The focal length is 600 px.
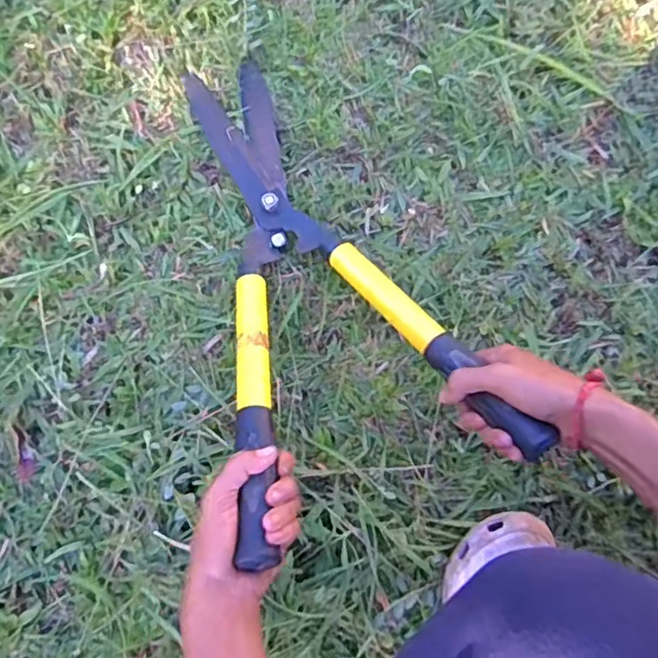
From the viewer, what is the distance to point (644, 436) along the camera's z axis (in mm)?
401

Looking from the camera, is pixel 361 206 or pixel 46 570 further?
pixel 361 206

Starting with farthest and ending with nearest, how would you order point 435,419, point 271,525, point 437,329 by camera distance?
1. point 435,419
2. point 437,329
3. point 271,525

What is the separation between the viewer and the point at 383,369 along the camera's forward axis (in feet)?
1.966

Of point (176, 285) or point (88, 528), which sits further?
point (176, 285)

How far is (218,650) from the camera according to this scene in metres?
0.397

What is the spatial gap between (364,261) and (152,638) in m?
0.389

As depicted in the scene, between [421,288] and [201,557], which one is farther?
[421,288]

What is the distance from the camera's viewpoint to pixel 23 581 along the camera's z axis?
54.8 centimetres

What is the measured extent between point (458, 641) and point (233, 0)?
27.53 inches

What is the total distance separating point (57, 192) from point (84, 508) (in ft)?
1.081

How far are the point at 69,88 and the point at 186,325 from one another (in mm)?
312

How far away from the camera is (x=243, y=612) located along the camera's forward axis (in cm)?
41.4

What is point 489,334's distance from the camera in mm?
606

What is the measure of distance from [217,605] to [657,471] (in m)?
0.307

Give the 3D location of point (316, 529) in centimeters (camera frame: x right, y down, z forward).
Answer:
(-1.2, 18.2, 54.9)

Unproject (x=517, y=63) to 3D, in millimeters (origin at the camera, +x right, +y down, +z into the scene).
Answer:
(214, -300, 682)

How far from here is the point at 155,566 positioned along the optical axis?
1.704ft

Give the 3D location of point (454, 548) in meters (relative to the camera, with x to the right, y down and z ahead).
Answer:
(0.115, 0.201, 0.551)

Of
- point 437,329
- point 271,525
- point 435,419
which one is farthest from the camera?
point 435,419

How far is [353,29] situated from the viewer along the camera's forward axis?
70.5cm

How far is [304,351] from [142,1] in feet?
1.511

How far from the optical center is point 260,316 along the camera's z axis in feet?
1.807
